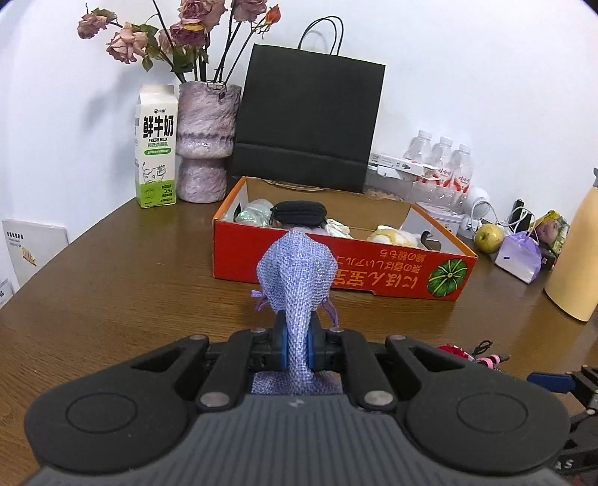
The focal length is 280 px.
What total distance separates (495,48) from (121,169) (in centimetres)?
105.1

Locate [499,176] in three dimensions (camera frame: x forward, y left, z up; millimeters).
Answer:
(627, -582, 208)

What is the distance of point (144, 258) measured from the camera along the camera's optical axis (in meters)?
0.319

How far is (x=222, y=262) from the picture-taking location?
296 mm

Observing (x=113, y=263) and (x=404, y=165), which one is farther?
(x=404, y=165)

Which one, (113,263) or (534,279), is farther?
(534,279)

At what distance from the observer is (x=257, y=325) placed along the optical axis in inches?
9.95

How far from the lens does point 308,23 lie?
0.467m

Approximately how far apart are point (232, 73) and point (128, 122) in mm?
282

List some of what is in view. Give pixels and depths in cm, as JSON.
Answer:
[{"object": "black case", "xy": [298, 212], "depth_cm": 35.5}, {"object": "counter", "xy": [112, 292], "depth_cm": 25.1}, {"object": "lilac pouch", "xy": [297, 269], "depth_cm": 14.8}]

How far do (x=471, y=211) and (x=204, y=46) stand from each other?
67.0cm

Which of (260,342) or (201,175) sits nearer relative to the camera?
(260,342)

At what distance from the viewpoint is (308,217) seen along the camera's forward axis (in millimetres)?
361

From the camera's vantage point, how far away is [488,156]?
0.603m

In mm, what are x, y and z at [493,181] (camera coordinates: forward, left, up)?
(634, -557, 191)

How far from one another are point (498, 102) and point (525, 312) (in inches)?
22.36

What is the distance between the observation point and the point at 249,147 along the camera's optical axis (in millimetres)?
488

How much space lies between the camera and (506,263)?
0.464 meters
